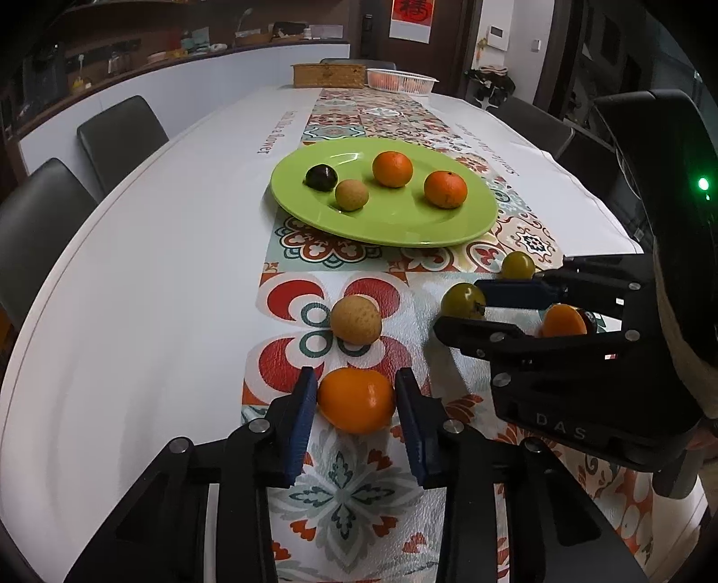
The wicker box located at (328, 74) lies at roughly 70 centimeters from the camera.
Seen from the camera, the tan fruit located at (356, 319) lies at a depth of 14 centimeters.
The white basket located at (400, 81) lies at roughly 69 centimeters from the camera.
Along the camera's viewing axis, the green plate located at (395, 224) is 21 centimeters out.
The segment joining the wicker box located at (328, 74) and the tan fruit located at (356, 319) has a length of 98 centimeters.
